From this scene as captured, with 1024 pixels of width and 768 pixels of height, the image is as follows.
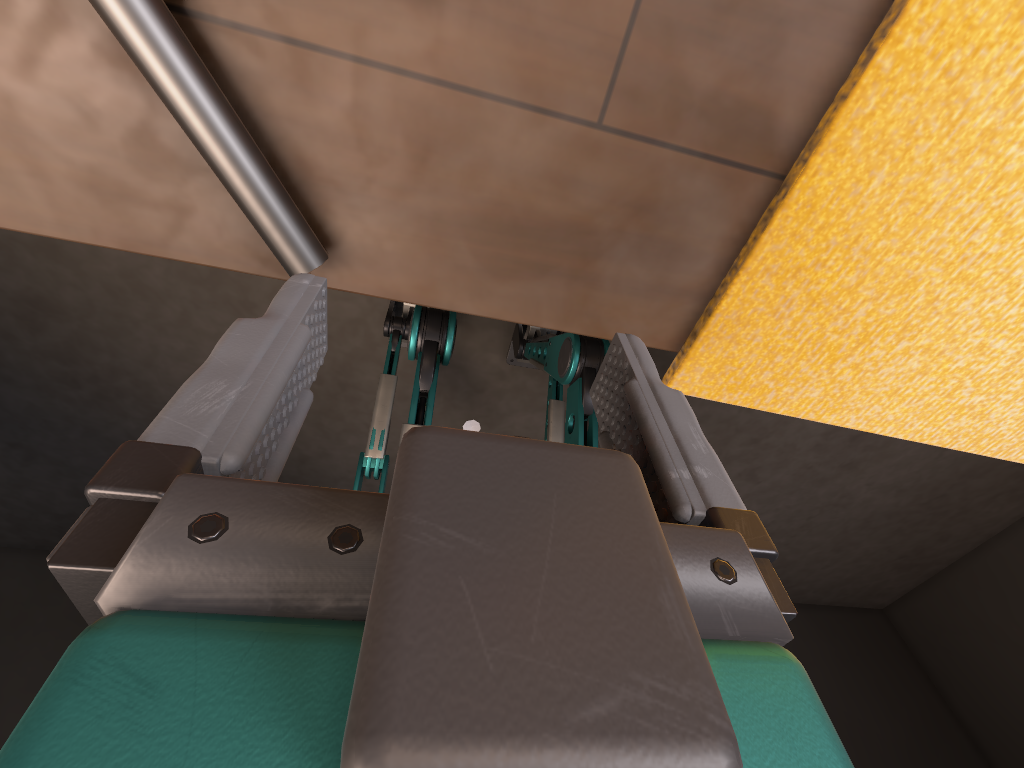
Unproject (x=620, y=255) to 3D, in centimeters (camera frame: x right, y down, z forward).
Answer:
(5.4, -6.4, 22.6)

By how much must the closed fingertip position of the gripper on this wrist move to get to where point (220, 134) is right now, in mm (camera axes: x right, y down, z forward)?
(-94, -77, 11)

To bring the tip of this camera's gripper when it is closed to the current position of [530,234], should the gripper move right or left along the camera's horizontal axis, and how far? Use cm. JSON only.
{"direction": "right", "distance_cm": 2.2}

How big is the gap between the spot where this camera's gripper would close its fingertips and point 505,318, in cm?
9.1

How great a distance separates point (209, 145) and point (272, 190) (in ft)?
0.078

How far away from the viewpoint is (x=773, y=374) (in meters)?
0.267

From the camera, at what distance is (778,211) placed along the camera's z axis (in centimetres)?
20.7

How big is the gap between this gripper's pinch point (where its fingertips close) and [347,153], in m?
0.104

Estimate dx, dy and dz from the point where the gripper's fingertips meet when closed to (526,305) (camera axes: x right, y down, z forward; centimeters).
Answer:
(2.1, -2.7, 8.4)

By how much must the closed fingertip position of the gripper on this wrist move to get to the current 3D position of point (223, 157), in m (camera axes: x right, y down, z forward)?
(-0.095, -0.071, 0.015)

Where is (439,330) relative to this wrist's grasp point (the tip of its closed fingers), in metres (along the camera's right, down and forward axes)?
(-0.074, -0.050, 0.393)

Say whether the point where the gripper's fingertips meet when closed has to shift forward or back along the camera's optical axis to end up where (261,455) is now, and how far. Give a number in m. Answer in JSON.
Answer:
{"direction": "back", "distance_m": 0.054}

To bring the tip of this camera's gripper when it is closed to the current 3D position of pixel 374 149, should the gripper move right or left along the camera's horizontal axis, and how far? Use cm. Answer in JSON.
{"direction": "left", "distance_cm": 4.4}

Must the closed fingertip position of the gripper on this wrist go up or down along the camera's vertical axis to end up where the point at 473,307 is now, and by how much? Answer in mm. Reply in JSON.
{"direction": "up", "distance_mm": 25}

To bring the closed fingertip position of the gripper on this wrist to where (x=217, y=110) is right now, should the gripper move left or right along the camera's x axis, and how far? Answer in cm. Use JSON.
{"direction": "left", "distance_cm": 9.4}

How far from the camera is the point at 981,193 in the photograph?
20.7cm

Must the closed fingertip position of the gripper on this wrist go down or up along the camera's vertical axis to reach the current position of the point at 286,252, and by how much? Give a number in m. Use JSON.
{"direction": "up", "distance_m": 0.042}

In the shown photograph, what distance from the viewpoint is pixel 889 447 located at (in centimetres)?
141.0

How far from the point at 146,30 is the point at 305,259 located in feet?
0.277
